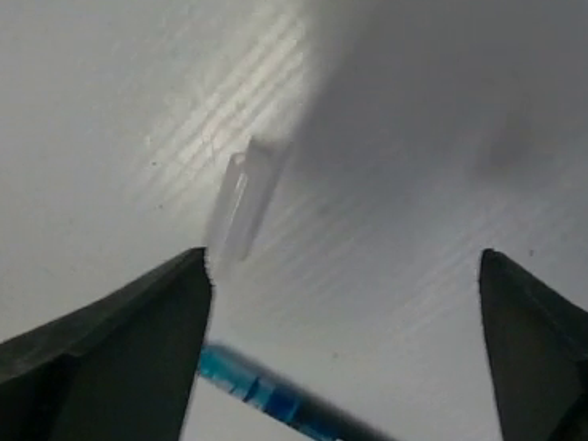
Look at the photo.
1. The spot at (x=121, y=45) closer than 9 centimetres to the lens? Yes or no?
No
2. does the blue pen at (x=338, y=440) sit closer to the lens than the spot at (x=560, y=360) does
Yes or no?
No
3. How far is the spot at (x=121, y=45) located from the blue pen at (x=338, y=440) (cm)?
The spot at (x=121, y=45) and the blue pen at (x=338, y=440) are 14.0 centimetres apart.
